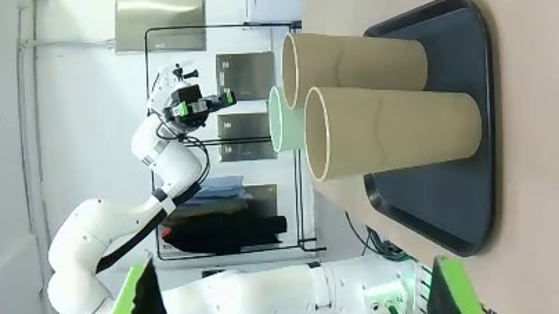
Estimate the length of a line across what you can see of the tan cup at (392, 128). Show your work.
Actual size ≈ 6.8 cm
Edge pixels: (389, 92), (397, 168)
Size in the image = √((397 - 389)² + (168 - 92)²) = 76 px
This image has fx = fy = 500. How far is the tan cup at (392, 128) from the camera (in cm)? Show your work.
Depth = focal length · actual size / size in the image = 500 · 6.8 / 76 = 44.7 cm
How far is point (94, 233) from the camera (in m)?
0.972
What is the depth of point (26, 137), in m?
3.641
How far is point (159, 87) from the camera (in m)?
1.046
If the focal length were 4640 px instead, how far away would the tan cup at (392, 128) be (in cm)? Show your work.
Depth = focal length · actual size / size in the image = 4640 · 6.8 / 76 = 415.2 cm
